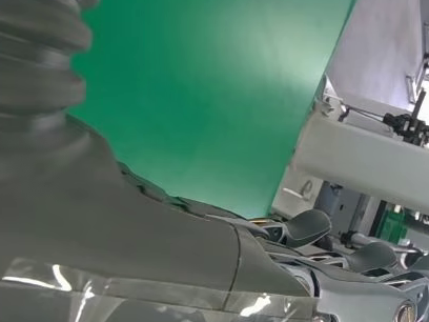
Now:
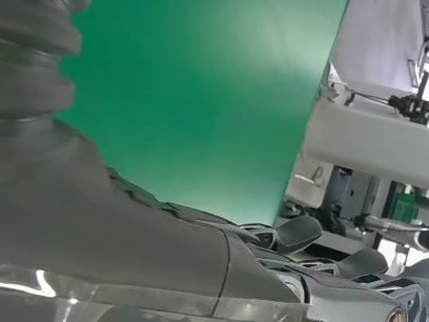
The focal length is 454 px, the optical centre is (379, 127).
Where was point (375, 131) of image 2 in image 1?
[369, 146]
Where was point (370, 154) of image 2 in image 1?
[362, 170]
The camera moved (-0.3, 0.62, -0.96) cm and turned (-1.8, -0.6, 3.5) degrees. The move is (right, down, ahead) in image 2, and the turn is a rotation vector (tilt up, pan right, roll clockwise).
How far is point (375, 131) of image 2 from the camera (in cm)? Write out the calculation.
Match in image 1: (369, 146)
Lens distortion: small
Corrected for the turn = (369, 146) rotated by (1.8, 0.6, -3.5) degrees = (375, 132)
Shift in y = 132 - 131 = 1 px, too small to triangulate
Estimated depth ≈ 117.6 cm
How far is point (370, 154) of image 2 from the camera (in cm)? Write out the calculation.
Match in image 1: (362, 170)
Lens distortion: small
Corrected for the turn = (362, 170) rotated by (1.8, 0.6, -3.5) degrees = (369, 156)
Shift in y = 156 - 154 = 2 px, too small to triangulate
Estimated depth ≈ 117.6 cm
